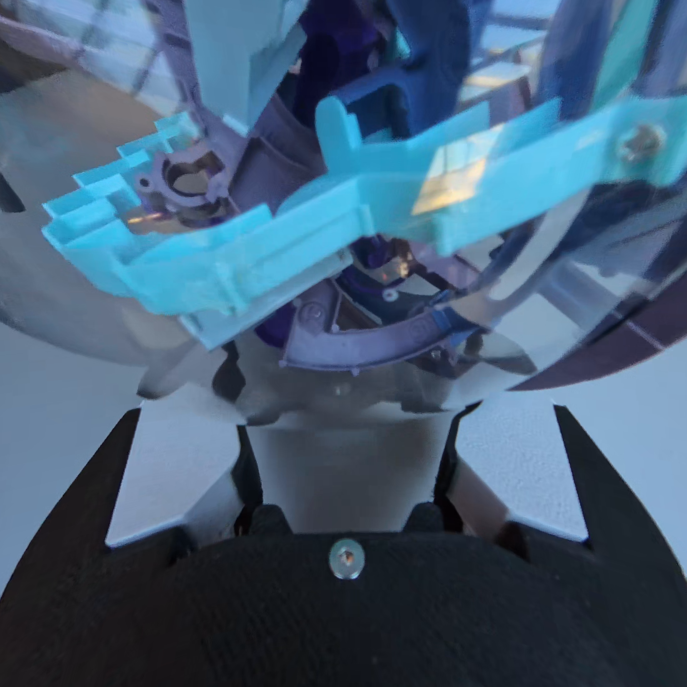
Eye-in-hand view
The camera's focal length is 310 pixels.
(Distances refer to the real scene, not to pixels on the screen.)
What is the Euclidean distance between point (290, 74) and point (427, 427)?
Point (290, 74) and point (427, 427) sit about 13.8 cm from each other.

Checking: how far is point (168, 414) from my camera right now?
The camera sees point (168, 414) at a depth of 8.4 cm.

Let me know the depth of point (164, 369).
Point (164, 369) lies at roughly 8.6 cm from the camera.

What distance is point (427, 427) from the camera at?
Point (427, 427) is at a depth of 14.9 cm.

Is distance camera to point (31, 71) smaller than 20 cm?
Yes

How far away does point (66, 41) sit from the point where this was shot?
The camera is separated from point (66, 41) by 4.5 cm.

